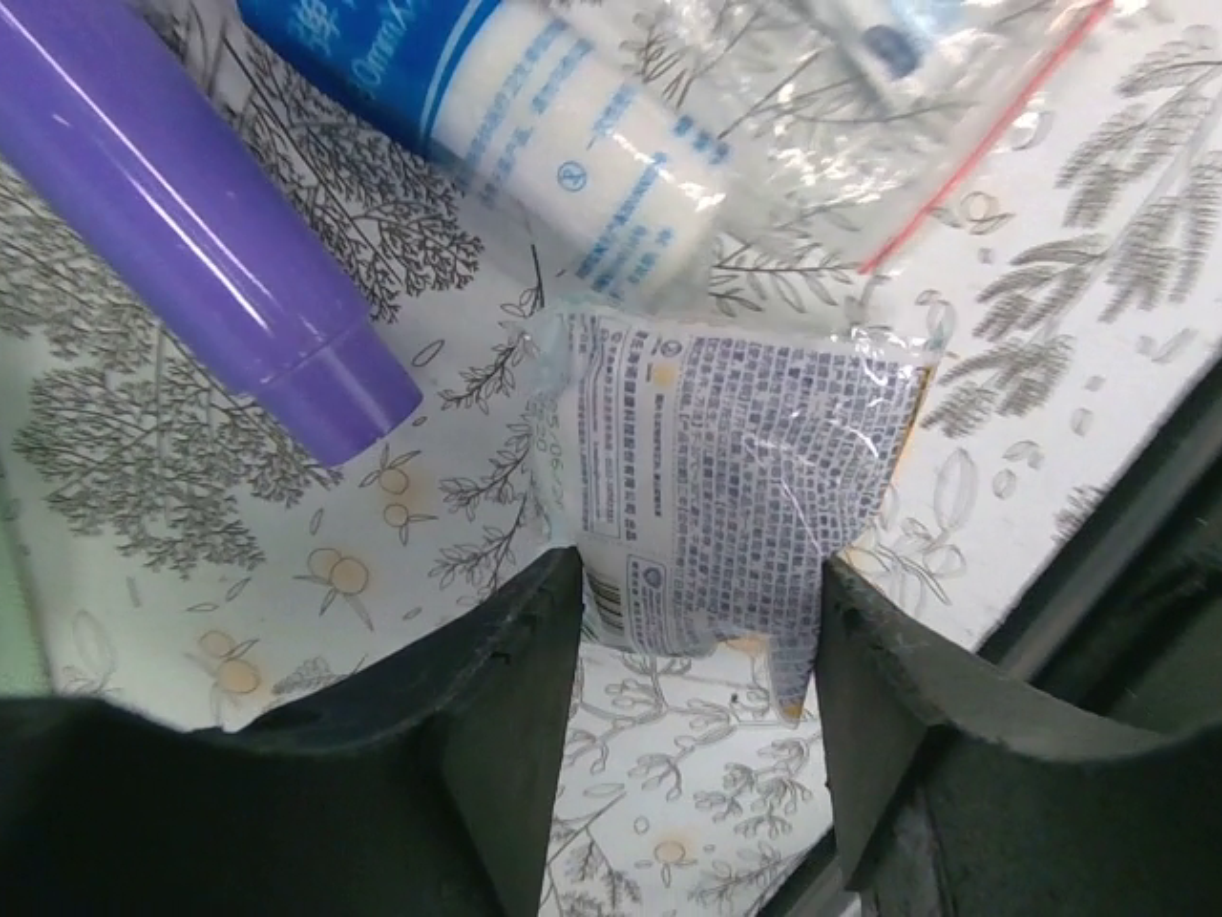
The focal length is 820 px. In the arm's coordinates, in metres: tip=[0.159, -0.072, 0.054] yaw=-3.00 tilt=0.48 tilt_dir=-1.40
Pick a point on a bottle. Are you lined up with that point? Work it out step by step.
Bottle: pixel (67, 85)
Where the gripper would land: (692, 570)
Error right in the picture ≈ -0.097 m
Error up in the picture ≈ 0.082 m
Picture right, in the arm's axes = (cos(yaw), sin(yaw)) = (cos(-3.00), sin(-3.00)) = (-0.990, -0.141)
Picture up, in the arm's axes = (-sin(yaw), cos(yaw)) = (0.141, -0.990)
Move = error right · picture right + error up · picture up = -0.097 · (-0.990, -0.141) + 0.082 · (0.141, -0.990) = (0.108, -0.068) m
Goal = tip + move = (0.159, -0.072) + (0.108, -0.068) = (0.267, -0.140) m
Distance to move = √(0.108² + (-0.068)²) = 0.128 m
Lined up (within 0.02 m)? 0.128 ≥ 0.02, so no
